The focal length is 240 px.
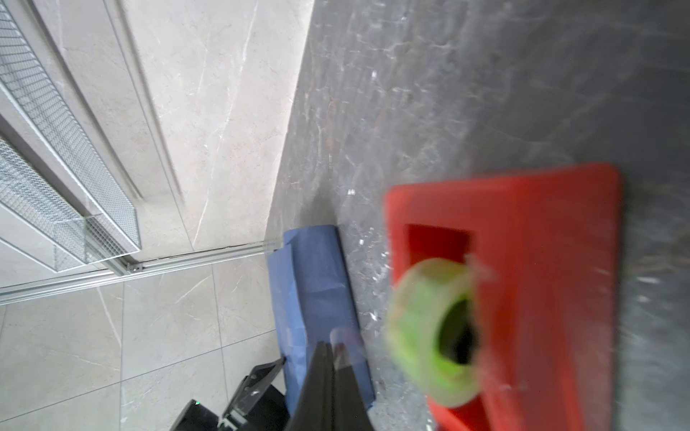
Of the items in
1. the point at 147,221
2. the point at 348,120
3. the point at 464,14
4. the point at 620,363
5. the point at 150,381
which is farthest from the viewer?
the point at 150,381

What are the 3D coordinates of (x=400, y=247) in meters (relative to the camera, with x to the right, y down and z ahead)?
(0.035, 0.015, 0.125)

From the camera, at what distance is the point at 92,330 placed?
69.5 centimetres

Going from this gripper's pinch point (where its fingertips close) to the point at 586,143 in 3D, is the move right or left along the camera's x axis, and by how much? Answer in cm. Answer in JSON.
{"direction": "right", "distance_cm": 10.4}

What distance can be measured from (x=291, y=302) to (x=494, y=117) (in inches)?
9.48

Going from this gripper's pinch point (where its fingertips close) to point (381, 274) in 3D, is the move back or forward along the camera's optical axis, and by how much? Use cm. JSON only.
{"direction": "forward", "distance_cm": 14.5}

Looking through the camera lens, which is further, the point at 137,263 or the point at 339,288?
the point at 137,263

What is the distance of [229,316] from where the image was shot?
31.94 inches

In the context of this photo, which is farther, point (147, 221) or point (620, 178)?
point (147, 221)

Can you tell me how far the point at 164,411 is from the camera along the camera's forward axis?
0.663 metres

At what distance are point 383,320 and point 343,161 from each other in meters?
0.166

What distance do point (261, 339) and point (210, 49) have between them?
76.9cm

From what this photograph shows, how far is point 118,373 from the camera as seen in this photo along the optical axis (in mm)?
671

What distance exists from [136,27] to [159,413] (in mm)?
838

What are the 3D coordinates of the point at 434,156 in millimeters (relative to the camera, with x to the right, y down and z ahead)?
(70, -38, 166)

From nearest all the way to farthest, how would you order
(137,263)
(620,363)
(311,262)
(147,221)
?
1. (620,363)
2. (311,262)
3. (147,221)
4. (137,263)

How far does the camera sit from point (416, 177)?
0.183 meters

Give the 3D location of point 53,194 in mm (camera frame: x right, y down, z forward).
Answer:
(-481, -35, 416)

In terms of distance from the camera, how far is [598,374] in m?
0.098

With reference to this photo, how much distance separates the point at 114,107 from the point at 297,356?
0.427 meters

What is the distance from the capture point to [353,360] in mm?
278

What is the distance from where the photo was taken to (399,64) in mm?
184

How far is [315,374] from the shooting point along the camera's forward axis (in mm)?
75

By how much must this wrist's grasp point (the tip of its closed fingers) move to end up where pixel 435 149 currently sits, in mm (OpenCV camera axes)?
(69, -93, 69)

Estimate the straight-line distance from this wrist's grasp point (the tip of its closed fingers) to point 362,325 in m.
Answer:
0.205

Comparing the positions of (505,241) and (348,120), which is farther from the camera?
(348,120)

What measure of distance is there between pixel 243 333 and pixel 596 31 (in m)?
0.919
